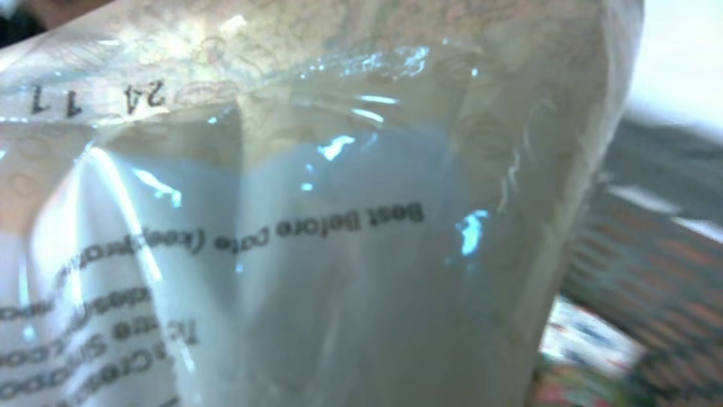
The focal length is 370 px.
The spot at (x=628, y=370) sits 288 mm from the camera.
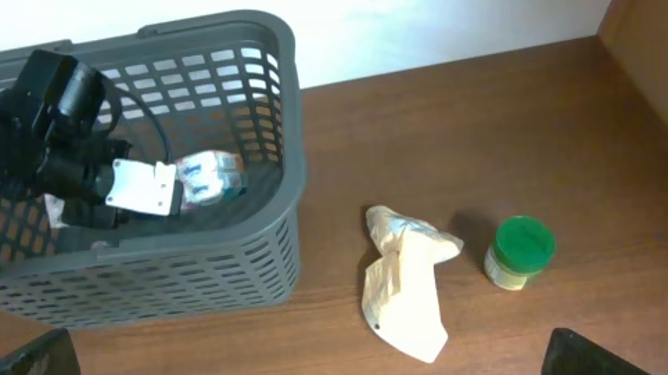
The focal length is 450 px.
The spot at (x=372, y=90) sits 814 mm from the camera.
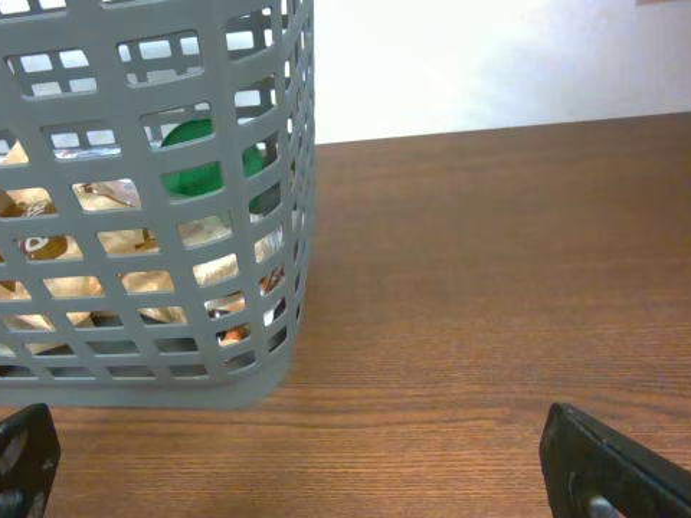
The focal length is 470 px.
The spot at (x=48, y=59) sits 381 mm from the camera.
